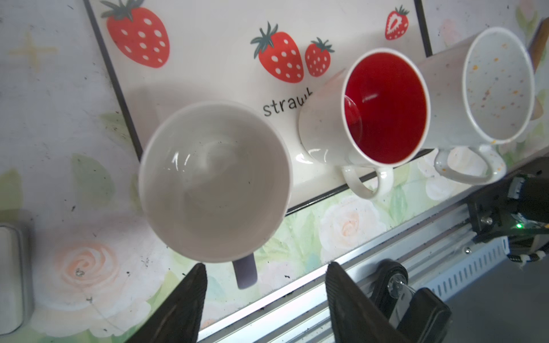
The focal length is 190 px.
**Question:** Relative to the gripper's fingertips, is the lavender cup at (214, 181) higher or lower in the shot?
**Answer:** higher

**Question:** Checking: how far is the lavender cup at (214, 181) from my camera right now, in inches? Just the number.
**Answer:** 7.6

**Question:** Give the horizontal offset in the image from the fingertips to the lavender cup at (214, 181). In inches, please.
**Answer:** 2.0 left

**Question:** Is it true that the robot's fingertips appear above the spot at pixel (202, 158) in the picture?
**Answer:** no

